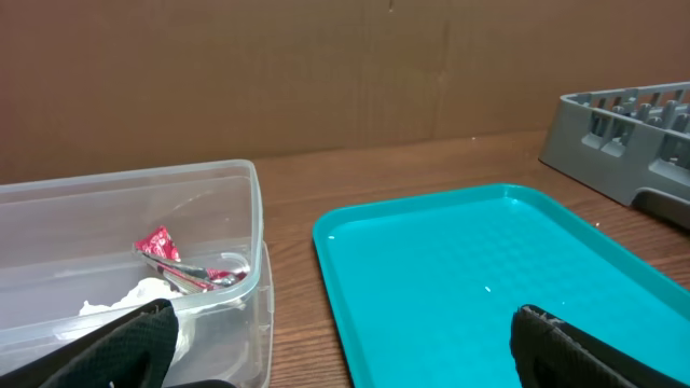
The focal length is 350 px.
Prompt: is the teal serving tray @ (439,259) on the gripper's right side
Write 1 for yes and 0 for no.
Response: 1

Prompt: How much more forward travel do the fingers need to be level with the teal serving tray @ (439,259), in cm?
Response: About 22.8 cm.

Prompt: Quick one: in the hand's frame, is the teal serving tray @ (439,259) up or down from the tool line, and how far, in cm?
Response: 14.9 cm down.

